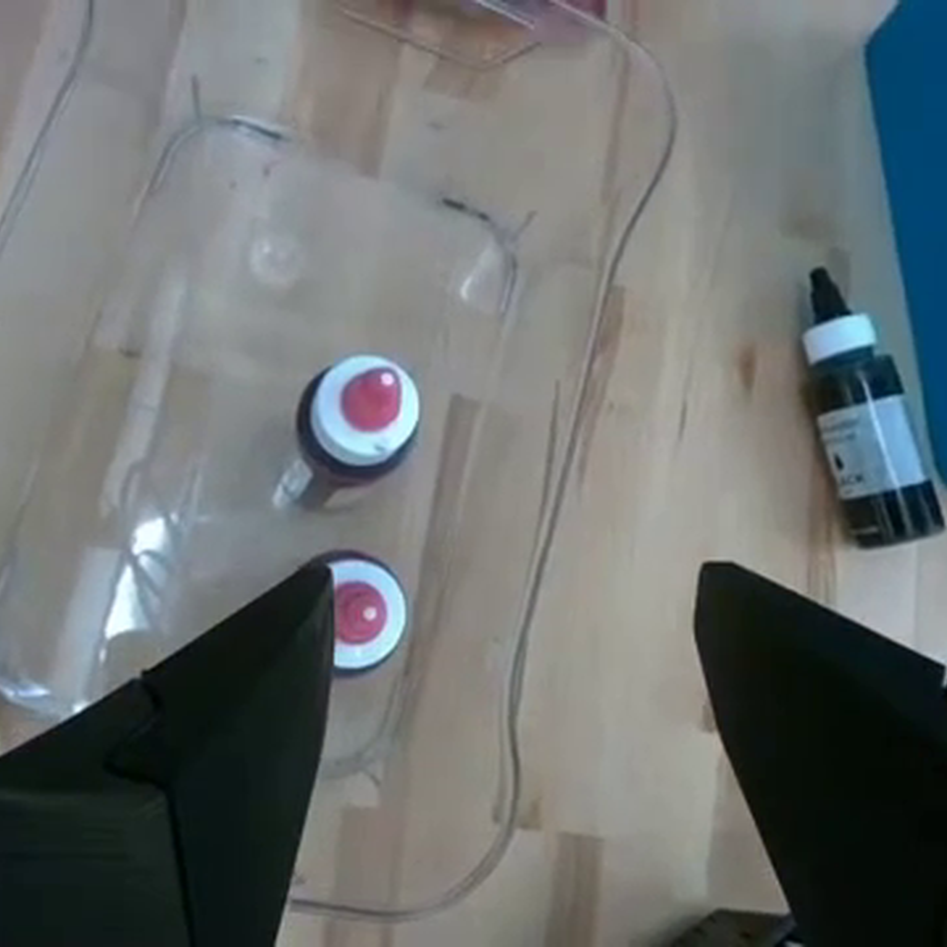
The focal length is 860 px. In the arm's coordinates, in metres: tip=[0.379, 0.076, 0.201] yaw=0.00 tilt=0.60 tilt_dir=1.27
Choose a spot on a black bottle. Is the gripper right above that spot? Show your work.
Black bottle: pixel (890, 501)
Spot straight below the gripper: (411, 632)
Error right in the picture ≈ 0.204 m
Error up in the picture ≈ 0.054 m
Picture right, in the arm's axes = (cos(yaw), sin(yaw)) = (cos(0.00), sin(0.00)) = (1.000, 0.000)
Picture up, in the arm's axes = (-sin(yaw), cos(yaw)) = (0.000, 1.000)
Move = error right · picture right + error up · picture up = 0.204 · (1.000, 0.000) + 0.054 · (0.000, 1.000) = (0.204, 0.054) m
New position = tip + move = (0.379, 0.076) + (0.204, 0.054) = (0.583, 0.130) m
Length of the move = √(0.204² + 0.054²) = 0.211 m
Lined up (within 0.02 m)? 0.211 ≥ 0.02, so no
